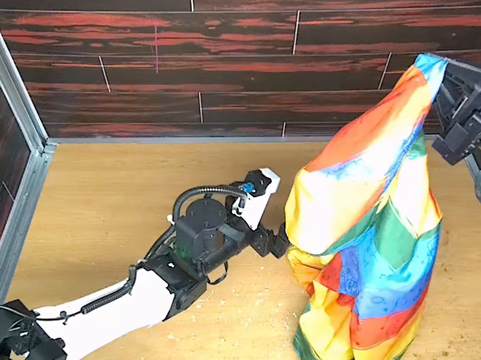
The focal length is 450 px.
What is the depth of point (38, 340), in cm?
46.8
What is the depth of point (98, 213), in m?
1.09
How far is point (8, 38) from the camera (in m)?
1.01
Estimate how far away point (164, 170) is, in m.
1.14
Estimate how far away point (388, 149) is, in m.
0.44
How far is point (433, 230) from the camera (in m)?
0.64
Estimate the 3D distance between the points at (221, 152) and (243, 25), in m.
0.35
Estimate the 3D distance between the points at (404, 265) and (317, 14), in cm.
57.6
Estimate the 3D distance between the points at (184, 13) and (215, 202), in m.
0.51
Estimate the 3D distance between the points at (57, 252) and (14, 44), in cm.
48.4
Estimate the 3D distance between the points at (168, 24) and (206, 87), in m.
0.19
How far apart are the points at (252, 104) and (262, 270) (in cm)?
43.5
